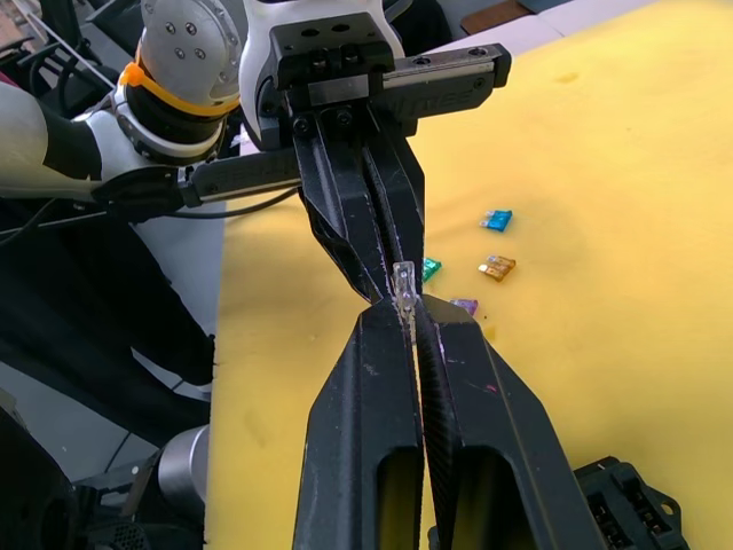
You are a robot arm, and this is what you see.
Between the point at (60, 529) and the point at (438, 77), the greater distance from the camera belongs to the point at (60, 529).
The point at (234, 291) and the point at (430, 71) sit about 277 mm from each other.
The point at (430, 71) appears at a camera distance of 147 mm.
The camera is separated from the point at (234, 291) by 377 mm.
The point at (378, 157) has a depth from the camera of 126 mm.
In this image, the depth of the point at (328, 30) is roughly 138 mm.
